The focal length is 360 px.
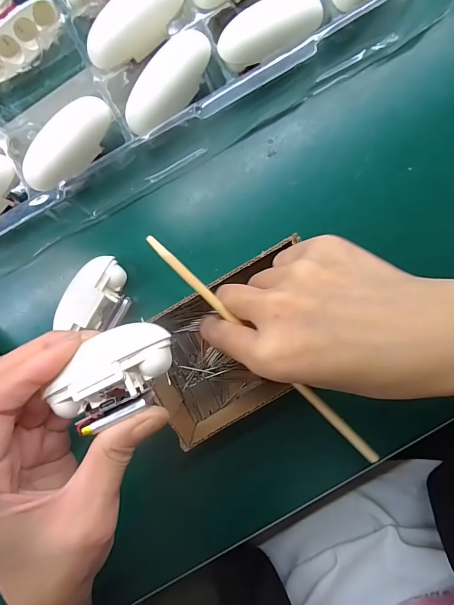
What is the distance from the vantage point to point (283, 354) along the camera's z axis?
0.16 metres

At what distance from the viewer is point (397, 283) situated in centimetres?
16.7

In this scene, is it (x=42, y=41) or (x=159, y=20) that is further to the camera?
(x=42, y=41)

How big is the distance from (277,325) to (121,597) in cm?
25.1

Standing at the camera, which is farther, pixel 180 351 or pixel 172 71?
pixel 180 351

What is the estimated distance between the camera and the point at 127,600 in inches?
10.43

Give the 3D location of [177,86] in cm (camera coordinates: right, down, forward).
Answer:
(-3.0, -12.9, 21.7)

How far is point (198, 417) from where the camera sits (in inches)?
9.83

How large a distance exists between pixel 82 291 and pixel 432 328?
19.7 cm

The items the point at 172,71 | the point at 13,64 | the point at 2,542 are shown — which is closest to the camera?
the point at 2,542

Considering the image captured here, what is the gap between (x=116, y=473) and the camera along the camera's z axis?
16.4 centimetres

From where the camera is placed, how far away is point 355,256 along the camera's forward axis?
0.568ft

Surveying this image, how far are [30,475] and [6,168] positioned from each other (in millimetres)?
180

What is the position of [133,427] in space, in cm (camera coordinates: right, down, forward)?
(-4.2, 5.7, 16.4)

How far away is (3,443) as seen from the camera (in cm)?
15.6

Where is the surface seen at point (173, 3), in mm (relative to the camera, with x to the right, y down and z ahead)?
(-31, -174, 211)

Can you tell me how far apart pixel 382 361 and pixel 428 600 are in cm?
20.6

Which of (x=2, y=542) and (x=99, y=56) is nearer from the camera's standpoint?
(x=2, y=542)

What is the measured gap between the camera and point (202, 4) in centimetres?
21.4

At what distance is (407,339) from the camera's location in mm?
152

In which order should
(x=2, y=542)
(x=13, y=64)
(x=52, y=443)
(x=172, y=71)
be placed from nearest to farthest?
1. (x=2, y=542)
2. (x=52, y=443)
3. (x=172, y=71)
4. (x=13, y=64)

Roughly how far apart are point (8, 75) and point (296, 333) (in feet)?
0.83

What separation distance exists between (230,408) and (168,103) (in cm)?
20.1
